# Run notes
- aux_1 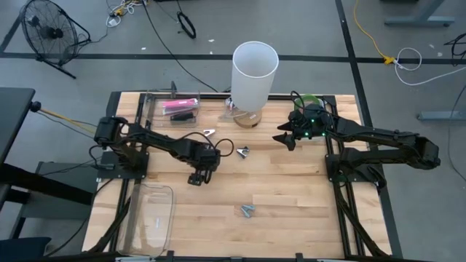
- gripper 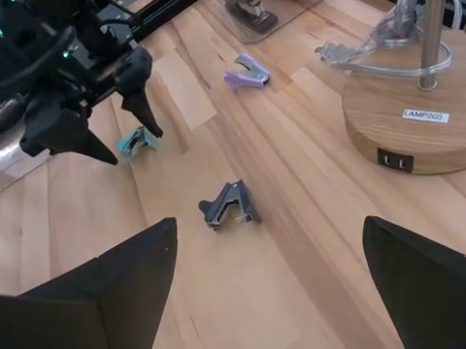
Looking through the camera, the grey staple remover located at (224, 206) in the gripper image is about 12.0 in away.
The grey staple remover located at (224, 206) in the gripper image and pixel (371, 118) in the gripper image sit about 6.1 in from each other.
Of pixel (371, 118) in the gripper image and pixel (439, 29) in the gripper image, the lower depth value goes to pixel (439, 29) in the gripper image.
